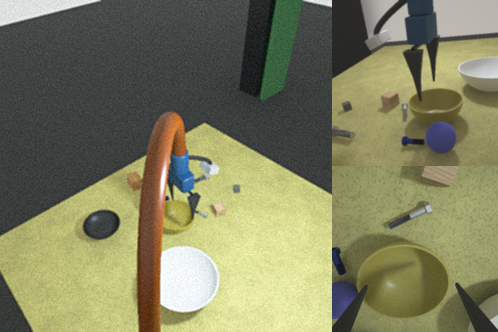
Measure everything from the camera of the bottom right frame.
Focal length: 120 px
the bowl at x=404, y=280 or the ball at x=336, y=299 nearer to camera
The ball
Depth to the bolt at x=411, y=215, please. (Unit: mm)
164 millimetres
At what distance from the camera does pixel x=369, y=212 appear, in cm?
17.1 centimetres
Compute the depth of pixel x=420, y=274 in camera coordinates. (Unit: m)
0.217 metres
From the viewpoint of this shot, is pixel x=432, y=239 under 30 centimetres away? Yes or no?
Yes
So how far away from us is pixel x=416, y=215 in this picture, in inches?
6.5 inches
